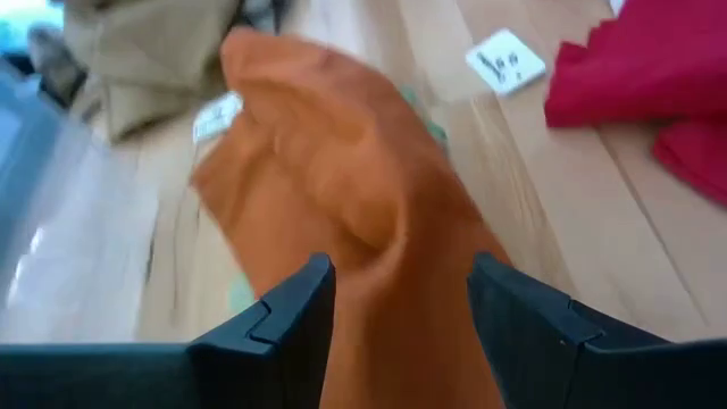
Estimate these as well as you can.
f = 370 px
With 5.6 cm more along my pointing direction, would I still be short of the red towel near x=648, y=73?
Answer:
Yep
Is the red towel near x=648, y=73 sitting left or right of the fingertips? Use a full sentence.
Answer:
To reach the red towel near x=648, y=73, the hand has to go right.
